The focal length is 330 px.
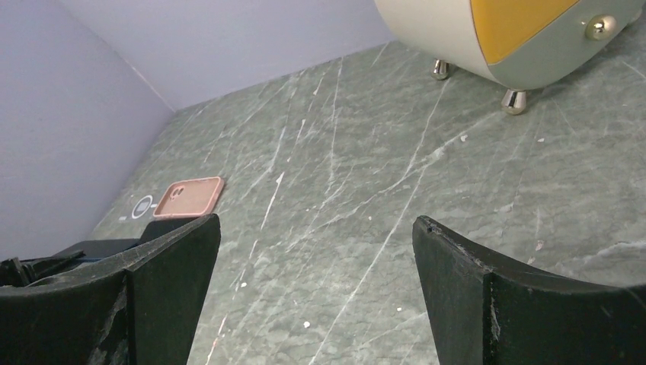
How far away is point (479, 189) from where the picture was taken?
1.084 feet

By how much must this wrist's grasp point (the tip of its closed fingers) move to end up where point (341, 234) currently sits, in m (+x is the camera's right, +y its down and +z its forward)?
(0.020, 0.043, 0.232)

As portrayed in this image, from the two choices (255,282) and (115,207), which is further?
(115,207)

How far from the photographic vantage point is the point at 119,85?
2.690 ft

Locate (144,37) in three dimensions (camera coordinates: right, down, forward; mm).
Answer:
(-420, -327, 746)

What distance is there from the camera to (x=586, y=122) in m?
0.317

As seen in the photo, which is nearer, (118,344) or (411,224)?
(118,344)

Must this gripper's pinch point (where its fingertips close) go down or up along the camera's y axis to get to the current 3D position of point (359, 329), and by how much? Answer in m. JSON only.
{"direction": "down", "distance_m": 0.120}

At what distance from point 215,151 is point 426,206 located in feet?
1.491

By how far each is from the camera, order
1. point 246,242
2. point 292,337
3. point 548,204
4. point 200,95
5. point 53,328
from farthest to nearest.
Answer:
point 200,95, point 246,242, point 292,337, point 548,204, point 53,328

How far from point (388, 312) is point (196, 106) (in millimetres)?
758

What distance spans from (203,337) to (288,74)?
519mm

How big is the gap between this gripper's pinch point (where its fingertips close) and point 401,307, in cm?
19.2

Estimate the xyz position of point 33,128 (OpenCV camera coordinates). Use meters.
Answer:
(-0.605, -0.109, 0.670)

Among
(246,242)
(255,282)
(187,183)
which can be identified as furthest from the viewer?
(187,183)

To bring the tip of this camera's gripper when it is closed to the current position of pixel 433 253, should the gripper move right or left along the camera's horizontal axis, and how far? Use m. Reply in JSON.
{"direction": "right", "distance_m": 0.043}

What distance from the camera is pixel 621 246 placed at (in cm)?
24.6

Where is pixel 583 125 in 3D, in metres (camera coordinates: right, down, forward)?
(0.247, -0.053, 0.316)

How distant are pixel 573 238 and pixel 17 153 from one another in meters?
0.902

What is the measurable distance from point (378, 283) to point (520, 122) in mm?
230

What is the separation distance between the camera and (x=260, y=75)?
73.8 cm

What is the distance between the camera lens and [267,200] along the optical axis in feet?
1.588

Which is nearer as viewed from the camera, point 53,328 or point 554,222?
point 53,328

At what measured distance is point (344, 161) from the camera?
453mm

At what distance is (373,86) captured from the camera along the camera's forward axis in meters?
0.526

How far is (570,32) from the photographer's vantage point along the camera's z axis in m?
0.299
